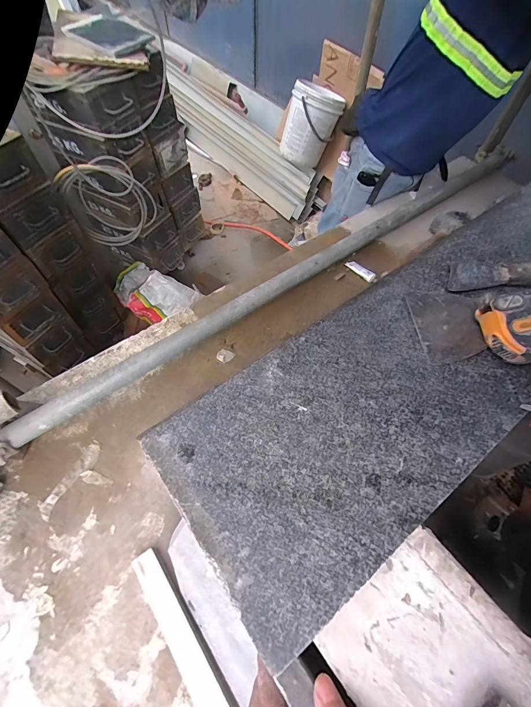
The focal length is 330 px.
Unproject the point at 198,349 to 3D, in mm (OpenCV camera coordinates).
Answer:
(-170, -11, 830)

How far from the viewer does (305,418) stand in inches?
12.31

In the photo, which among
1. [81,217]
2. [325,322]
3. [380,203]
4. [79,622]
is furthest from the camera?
[81,217]

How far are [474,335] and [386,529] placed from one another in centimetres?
22.7

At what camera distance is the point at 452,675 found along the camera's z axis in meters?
0.239

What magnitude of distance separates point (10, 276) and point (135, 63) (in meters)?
0.887

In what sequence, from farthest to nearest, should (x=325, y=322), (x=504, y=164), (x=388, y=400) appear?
(x=504, y=164)
(x=325, y=322)
(x=388, y=400)

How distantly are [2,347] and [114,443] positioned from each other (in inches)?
53.56

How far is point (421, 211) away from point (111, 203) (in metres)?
1.338

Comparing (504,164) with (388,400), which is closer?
(388,400)

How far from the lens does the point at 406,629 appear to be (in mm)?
252

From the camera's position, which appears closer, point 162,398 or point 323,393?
point 323,393

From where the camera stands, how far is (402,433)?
0.307 metres

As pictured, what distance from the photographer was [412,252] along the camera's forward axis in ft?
3.323

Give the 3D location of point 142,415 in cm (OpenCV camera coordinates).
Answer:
(-27.7, 13.9, 73.6)

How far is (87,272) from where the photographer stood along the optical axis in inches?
53.99

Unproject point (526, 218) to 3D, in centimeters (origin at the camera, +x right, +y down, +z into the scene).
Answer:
(38.1, -19.8, 47.9)

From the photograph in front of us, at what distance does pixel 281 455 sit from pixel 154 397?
53.5cm

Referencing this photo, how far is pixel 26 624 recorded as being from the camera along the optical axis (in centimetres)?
54.8

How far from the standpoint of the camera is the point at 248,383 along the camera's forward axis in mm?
330

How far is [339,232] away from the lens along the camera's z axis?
1.090m

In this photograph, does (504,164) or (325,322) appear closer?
(325,322)

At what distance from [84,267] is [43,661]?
124.5 cm
